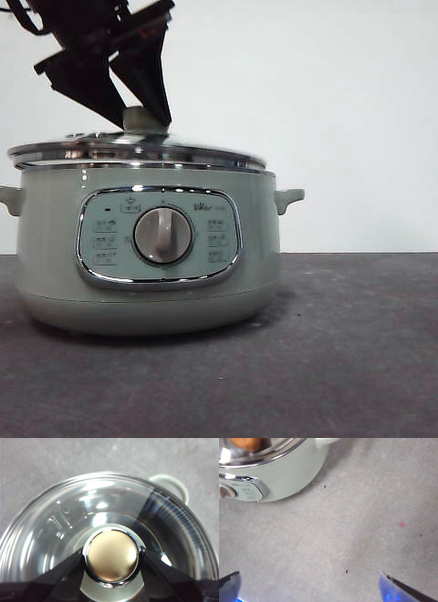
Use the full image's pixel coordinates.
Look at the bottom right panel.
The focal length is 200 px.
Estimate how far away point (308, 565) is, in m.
0.366
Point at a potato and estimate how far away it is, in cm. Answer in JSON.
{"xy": [246, 439], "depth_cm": 29.6}
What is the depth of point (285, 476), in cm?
29.8
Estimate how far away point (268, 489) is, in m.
0.309
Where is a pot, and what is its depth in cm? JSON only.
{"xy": [288, 476], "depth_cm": 30.3}
